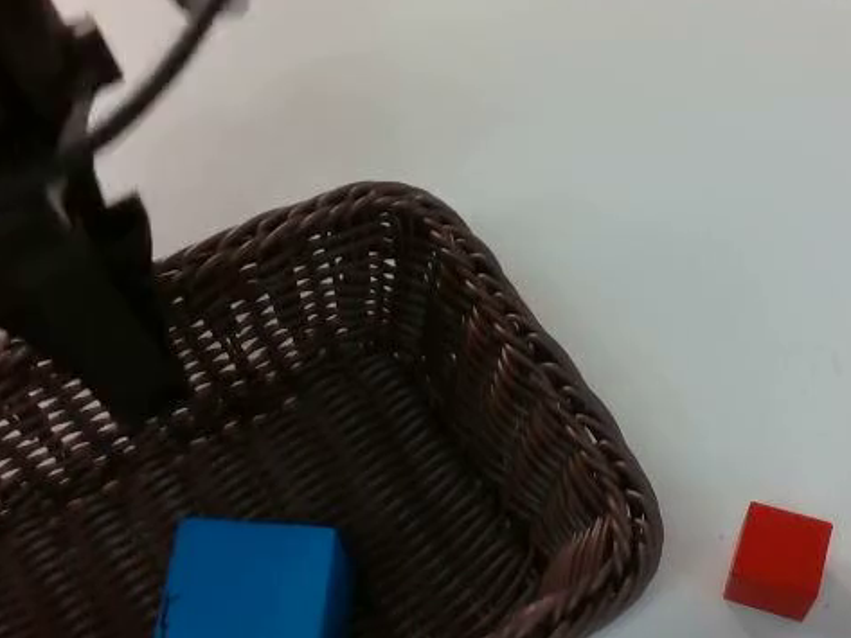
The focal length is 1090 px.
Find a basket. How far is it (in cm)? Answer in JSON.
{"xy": [385, 396], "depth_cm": 42.7}
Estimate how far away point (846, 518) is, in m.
0.411
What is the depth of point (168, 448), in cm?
41.7
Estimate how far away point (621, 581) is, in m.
0.329
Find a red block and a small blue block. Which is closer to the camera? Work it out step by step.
Red block: pixel (781, 549), depth ≈ 37.6 cm
Small blue block: pixel (258, 593), depth ≈ 33.0 cm
Comparison: 33.0 < 37.6
Closer to the camera: small blue block
